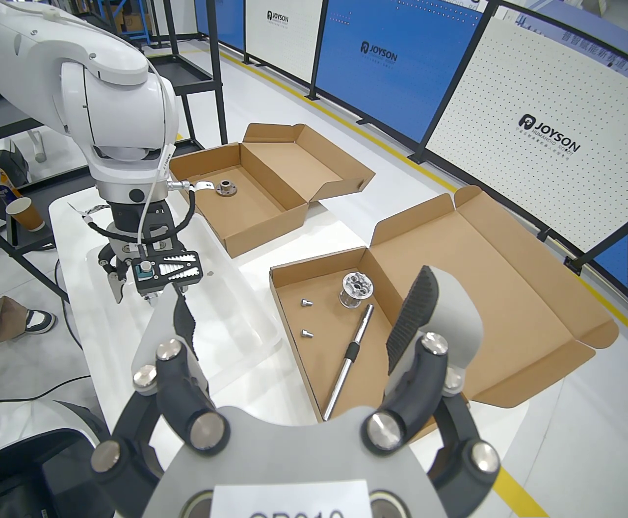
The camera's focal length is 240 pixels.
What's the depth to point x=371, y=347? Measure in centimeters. 42.2
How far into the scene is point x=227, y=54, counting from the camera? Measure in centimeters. 300.0
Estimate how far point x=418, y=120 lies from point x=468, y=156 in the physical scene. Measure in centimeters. 47.8
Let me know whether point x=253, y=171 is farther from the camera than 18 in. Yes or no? yes
